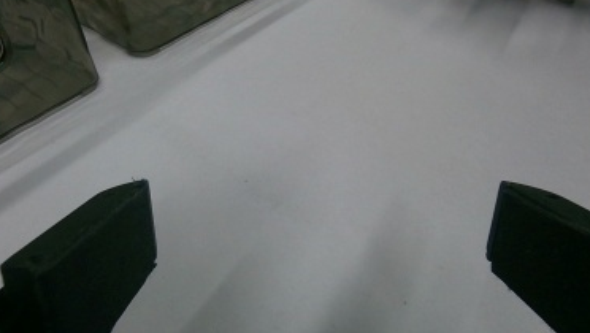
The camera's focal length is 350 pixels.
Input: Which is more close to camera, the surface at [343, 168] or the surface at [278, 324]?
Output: The surface at [278, 324]
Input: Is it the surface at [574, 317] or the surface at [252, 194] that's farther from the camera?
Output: The surface at [252, 194]
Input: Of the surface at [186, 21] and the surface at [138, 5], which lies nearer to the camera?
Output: The surface at [138, 5]
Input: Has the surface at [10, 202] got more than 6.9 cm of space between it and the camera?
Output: Yes
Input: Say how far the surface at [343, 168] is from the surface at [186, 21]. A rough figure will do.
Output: 13 cm
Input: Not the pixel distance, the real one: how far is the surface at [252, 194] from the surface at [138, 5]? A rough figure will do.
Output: 12 cm
